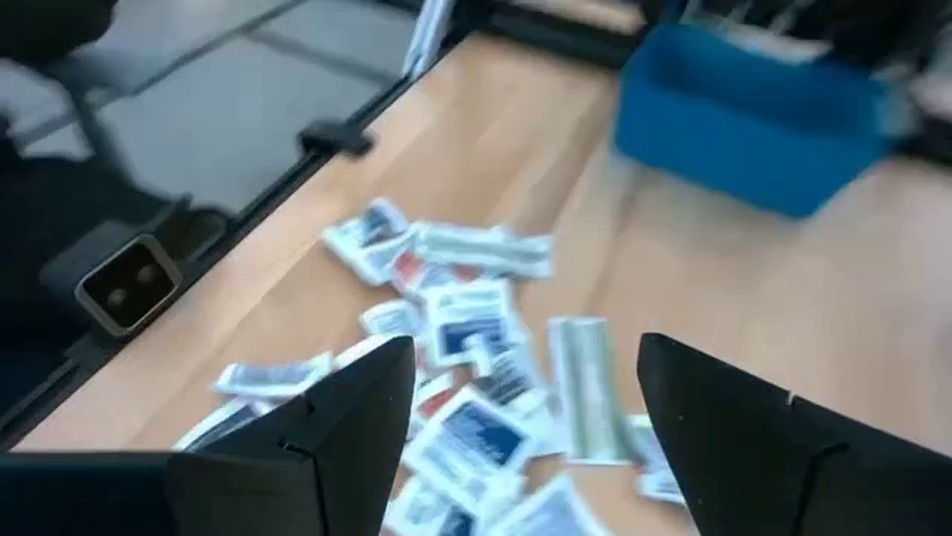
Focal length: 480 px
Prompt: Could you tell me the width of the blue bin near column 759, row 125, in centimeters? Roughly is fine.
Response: about 18 cm

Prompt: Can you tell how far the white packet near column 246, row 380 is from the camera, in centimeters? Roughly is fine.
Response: about 25 cm

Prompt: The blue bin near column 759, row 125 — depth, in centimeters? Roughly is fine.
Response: about 34 cm

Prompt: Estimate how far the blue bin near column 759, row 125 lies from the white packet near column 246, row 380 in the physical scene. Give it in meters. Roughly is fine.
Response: about 0.37 m

